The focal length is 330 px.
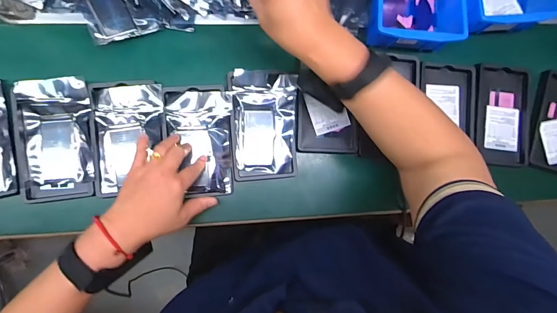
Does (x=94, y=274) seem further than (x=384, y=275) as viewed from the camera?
Yes

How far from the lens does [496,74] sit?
536 mm

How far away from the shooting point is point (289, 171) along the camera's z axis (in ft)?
1.603

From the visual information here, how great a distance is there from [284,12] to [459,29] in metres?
0.301

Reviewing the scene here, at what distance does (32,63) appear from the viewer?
21.11 inches

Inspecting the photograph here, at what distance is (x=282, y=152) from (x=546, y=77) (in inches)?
17.88

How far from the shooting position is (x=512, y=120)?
54.4cm

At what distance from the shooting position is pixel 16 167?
43.7 centimetres

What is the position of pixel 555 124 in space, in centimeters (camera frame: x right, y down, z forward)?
(45.4, -5.2, 54.7)

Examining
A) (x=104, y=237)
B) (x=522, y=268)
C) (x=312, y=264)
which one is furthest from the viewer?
(x=104, y=237)

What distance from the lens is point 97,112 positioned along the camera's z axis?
46.2cm

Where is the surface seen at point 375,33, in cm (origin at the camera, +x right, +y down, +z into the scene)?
(14.0, -17.8, 48.1)

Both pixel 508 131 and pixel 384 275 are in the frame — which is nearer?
pixel 384 275

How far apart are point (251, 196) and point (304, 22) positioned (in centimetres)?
25.4

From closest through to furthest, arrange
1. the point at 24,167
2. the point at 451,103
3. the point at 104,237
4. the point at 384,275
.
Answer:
the point at 384,275
the point at 104,237
the point at 24,167
the point at 451,103

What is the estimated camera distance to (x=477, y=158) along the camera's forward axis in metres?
0.377

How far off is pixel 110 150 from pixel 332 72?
325mm

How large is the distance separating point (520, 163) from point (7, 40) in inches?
32.60

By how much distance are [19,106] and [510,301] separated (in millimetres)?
577

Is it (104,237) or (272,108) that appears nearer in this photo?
(104,237)

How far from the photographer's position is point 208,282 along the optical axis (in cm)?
34.8

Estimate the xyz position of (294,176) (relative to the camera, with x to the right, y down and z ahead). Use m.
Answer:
(0.023, 0.030, 0.490)

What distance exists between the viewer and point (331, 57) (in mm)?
359
